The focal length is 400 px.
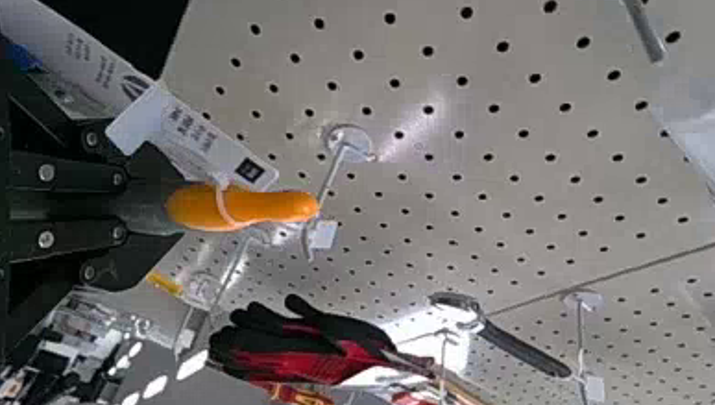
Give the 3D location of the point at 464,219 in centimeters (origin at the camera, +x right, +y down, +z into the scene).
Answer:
(8.9, 1.4, 33.8)

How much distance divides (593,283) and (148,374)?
4.10 m

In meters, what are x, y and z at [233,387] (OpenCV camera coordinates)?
(-1.136, 1.697, 3.602)

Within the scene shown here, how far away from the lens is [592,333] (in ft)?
1.45

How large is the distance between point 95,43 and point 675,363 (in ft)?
2.02

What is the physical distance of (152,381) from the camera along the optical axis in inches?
139.30

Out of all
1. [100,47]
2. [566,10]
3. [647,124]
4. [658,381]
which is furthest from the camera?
[658,381]

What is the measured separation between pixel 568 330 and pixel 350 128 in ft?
1.15

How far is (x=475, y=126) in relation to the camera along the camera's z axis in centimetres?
26.8

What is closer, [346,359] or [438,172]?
[438,172]

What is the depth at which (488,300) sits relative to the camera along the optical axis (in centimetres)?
42.9

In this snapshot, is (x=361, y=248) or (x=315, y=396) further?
(x=315, y=396)

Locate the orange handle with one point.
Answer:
(244, 208)

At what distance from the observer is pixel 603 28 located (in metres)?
0.21

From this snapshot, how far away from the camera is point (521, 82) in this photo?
0.24 m

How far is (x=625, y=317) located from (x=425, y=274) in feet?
0.67

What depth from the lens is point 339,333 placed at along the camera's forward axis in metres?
0.35

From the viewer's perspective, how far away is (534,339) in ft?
1.56
